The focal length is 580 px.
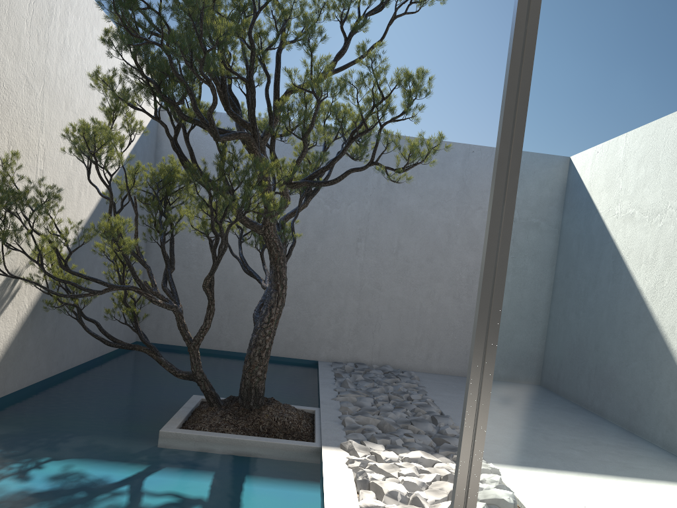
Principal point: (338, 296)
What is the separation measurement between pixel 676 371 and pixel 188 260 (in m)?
6.25

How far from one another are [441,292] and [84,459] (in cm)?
475

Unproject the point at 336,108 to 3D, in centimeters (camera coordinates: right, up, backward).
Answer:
(-1, 135, -421)

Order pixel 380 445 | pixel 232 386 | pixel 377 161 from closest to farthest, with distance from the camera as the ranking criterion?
pixel 377 161
pixel 380 445
pixel 232 386

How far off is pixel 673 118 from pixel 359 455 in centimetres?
279

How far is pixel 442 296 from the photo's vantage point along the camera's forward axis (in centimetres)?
698

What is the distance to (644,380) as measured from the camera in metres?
1.08

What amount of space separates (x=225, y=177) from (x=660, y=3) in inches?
109

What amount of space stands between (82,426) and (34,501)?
114 cm

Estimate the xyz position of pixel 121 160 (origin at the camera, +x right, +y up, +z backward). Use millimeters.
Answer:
(-1318, 825, -3547)

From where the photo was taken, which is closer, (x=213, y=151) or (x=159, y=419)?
(x=159, y=419)

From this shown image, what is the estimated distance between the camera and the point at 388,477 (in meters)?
3.19

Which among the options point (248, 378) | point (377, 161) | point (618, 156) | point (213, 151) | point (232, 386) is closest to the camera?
point (618, 156)

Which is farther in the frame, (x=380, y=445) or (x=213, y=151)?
(x=213, y=151)

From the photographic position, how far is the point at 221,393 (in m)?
4.95

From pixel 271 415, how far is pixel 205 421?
440 millimetres

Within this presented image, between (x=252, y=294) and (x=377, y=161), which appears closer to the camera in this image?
(x=377, y=161)

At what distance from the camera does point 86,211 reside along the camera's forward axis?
4.97 metres

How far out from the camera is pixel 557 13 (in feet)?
3.43

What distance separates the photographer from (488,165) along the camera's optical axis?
6925 millimetres

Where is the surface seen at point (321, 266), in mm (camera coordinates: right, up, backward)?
(-199, 356, -6902)

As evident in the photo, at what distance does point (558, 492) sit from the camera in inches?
42.9

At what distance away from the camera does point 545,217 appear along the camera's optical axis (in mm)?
1062
